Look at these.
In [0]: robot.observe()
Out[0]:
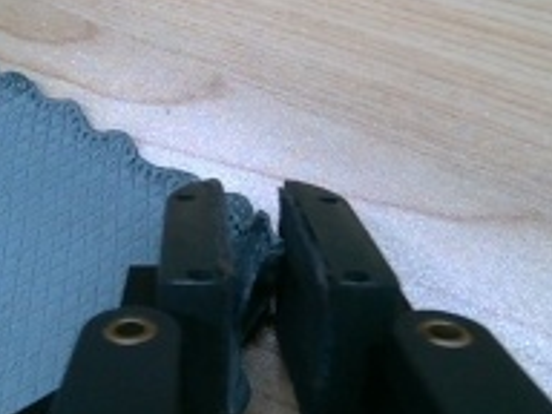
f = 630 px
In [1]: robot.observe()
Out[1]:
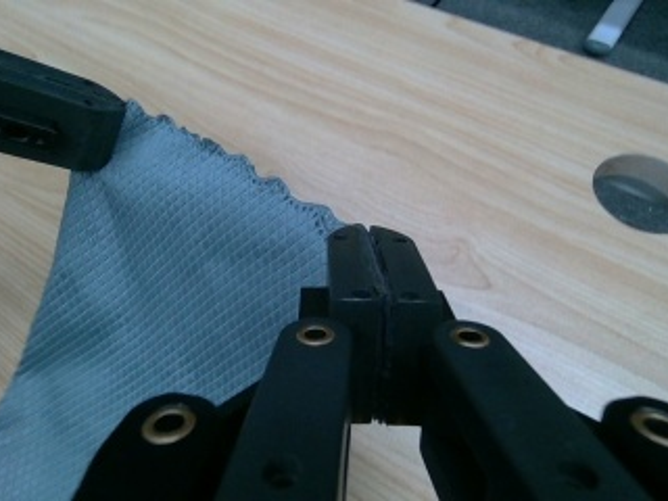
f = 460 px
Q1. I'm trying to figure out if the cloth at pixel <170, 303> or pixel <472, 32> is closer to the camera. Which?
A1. the cloth at pixel <170, 303>

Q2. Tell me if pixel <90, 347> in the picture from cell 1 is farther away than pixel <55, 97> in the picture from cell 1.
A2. yes

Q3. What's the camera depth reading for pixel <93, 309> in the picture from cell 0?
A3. about 0.106 m

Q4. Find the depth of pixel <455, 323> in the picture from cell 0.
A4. about 0.072 m

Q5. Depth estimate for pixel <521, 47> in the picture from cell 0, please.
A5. about 0.136 m

